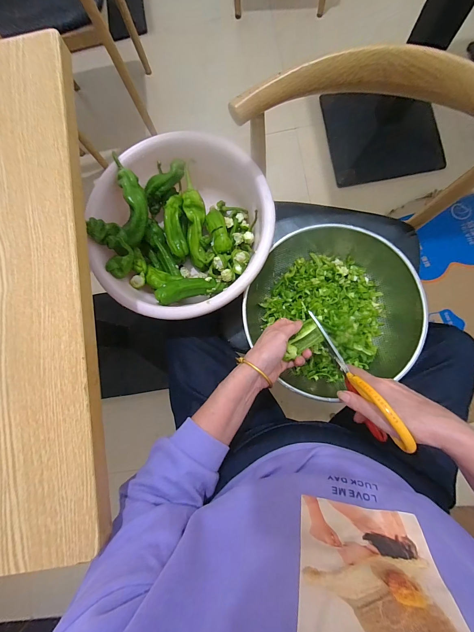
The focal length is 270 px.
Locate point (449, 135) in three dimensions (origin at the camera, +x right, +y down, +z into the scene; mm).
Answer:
(740, -628, 935)

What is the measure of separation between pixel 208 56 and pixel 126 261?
1143 mm

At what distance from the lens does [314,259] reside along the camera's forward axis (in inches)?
21.54

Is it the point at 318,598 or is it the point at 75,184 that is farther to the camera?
the point at 75,184

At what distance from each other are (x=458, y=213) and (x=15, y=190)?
4.065ft

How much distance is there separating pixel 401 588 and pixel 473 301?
41.81 inches

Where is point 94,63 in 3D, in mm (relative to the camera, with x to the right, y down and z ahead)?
(-626, -1110, 1182)

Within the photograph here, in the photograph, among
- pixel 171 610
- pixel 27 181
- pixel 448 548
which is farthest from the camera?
pixel 27 181

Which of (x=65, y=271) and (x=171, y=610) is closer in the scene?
(x=171, y=610)

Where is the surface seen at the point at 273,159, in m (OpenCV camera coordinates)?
(0.137, -0.590, 1.015)

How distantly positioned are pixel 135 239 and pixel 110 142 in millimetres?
1234

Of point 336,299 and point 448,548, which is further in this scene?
point 336,299

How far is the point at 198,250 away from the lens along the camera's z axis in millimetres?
549

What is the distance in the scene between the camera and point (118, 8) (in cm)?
86.4

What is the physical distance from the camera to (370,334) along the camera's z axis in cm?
51.7

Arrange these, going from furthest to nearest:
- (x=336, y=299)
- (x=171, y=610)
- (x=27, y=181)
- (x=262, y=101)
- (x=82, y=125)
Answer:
(x=82, y=125), (x=336, y=299), (x=262, y=101), (x=27, y=181), (x=171, y=610)

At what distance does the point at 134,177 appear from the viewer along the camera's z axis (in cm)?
47.5

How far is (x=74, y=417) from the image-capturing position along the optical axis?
39.1 centimetres

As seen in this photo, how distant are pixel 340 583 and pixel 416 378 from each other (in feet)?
1.15

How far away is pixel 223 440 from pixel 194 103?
1393 mm

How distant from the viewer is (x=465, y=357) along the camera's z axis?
1.612ft

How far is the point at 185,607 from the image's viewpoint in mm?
185

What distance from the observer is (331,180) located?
1.02m
